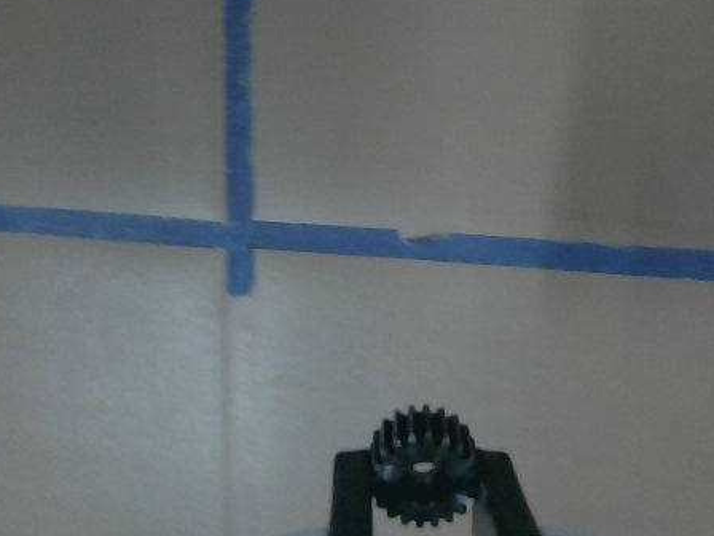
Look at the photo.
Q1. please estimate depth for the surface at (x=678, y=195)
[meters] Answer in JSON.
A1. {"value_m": 0.229}

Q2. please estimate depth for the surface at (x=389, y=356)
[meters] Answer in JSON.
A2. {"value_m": 0.258}

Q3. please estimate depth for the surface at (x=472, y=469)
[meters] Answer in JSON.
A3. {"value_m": 0.148}

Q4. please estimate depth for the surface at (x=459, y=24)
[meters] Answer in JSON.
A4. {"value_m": 0.226}

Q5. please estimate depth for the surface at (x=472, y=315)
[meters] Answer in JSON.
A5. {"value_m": 0.250}

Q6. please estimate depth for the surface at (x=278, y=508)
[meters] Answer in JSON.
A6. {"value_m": 0.281}

